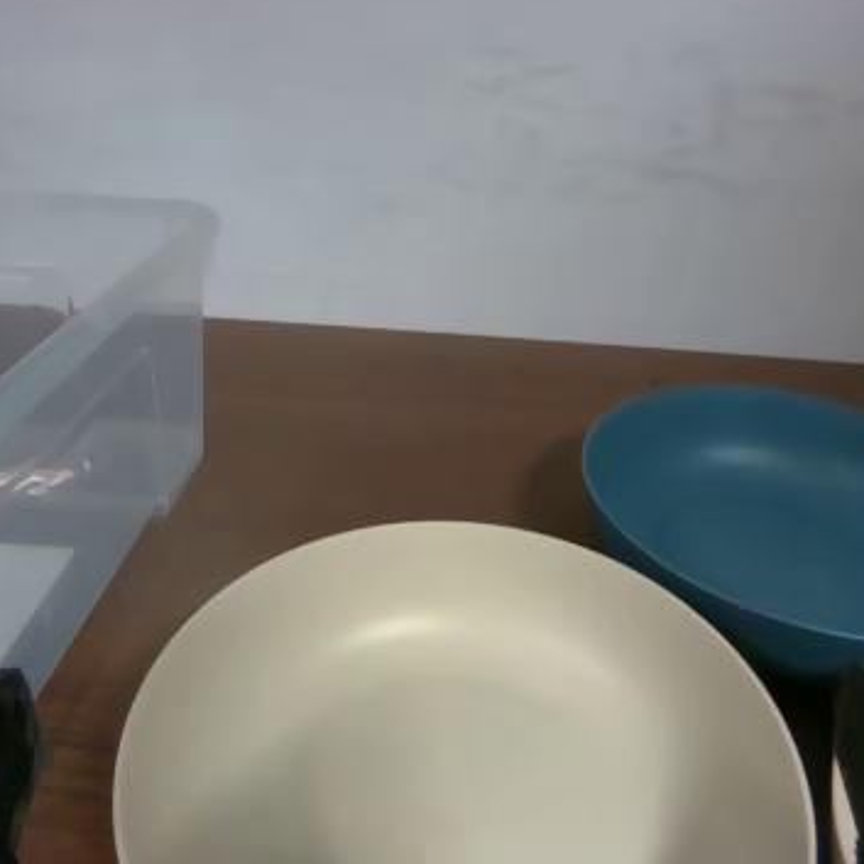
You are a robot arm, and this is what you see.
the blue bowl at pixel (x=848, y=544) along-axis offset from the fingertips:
27 centimetres
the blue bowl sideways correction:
right by 22 centimetres
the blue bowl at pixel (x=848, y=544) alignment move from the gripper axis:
right by 22 centimetres; down by 15 centimetres
